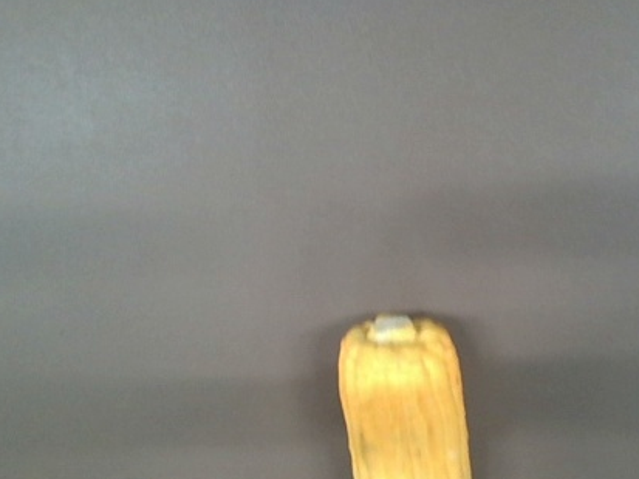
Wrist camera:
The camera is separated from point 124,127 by 269 millimetres.
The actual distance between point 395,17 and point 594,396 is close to 186 millimetres.
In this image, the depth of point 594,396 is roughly 257 millimetres.
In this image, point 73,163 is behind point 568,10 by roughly 39 millimetres.
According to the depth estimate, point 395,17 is 246 millimetres from the camera.
